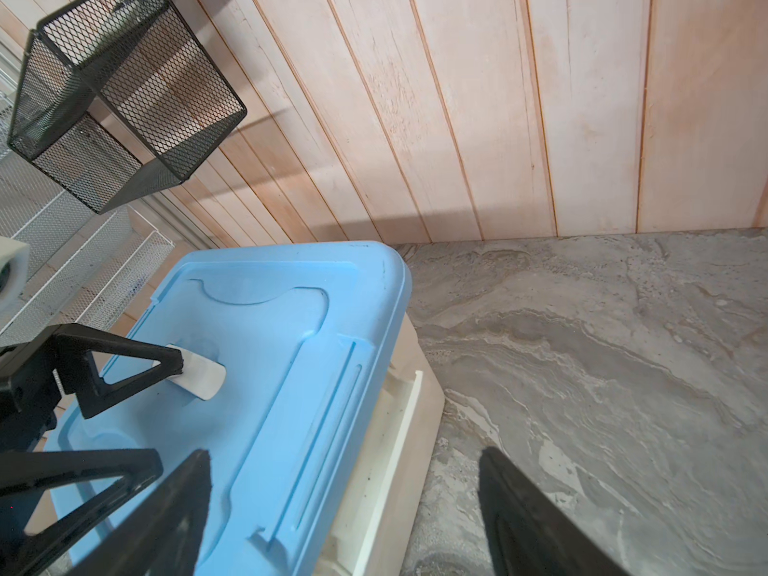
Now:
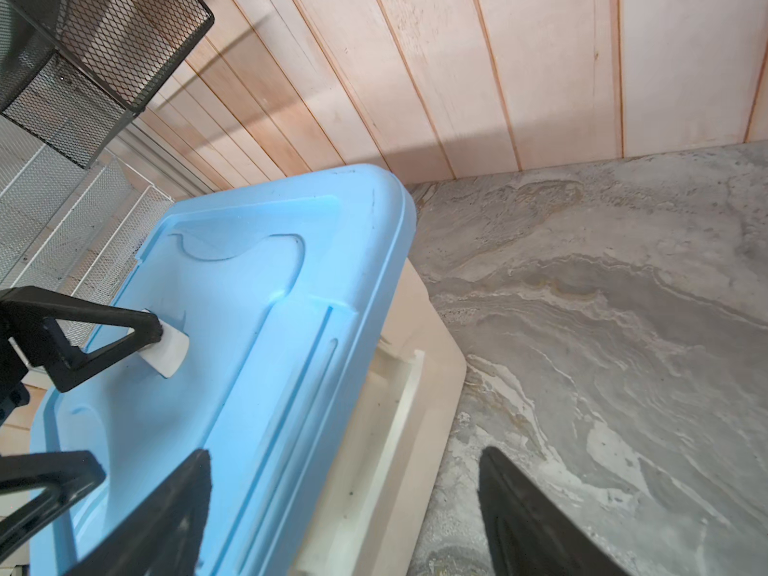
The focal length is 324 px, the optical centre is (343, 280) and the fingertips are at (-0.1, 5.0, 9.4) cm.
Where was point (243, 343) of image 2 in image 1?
[280, 370]
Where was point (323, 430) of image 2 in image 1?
[353, 427]
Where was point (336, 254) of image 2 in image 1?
[356, 304]
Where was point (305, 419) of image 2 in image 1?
[340, 421]
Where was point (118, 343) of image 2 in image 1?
[145, 374]
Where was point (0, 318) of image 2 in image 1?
[51, 349]
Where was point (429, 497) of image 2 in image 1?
[415, 512]
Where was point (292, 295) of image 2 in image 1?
[320, 333]
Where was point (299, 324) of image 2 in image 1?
[329, 354]
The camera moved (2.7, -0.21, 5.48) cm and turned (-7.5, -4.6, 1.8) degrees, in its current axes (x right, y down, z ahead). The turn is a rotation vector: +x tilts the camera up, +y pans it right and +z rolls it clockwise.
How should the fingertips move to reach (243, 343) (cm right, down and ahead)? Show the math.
Same point in image 1: (280, 370)
Lens distortion: small
Without the rotation = (280, 370) rotated by (7.5, 4.6, -1.8) degrees = (310, 326)
Disparity in x = 310 - 243 = 67 px
Pixels from centre = 310 - 343 = -33 px
Depth = (focal length * move right - pixels from centre * move ahead) / disparity = (324 * 2.7 - (-33) * 5.48) / 67 = (874.8 - (-180.84)) / 67 = 1055.64 / 67 = 15.8 cm
Right of the camera: about -4.8 cm
Down from the camera: about 2.8 cm
From the fingertips = (right, down, depth) - fingertips = (-4.8, 2.8, 15.8) - (-0.1, 5.0, 9.4) = (-4.7, -2.2, 6.4) cm
Between the fingers? no
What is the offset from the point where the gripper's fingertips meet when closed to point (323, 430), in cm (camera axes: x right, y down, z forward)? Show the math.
Same point in image 1: (353, 427)
Lens distortion: small
Without the rotation = (353, 427) rotated by (7.5, 4.6, -1.8) degrees = (382, 378)
Disparity in x = 382 - 323 = 59 px
Pixels from centre = 382 - 343 = 39 px
Depth = (focal length * move right - pixels from centre * move ahead) / disparity = (324 * 2.7 - 39 * 5.48) / 59 = (874.8 - 213.72) / 59 = 661.08 / 59 = 11.2 cm
Right of the camera: about -0.7 cm
Down from the camera: about 4.8 cm
From the fingertips = (right, down, depth) - fingertips = (-0.7, 4.8, 11.2) - (-0.1, 5.0, 9.4) = (-0.6, -0.2, 1.8) cm
Between the fingers? no
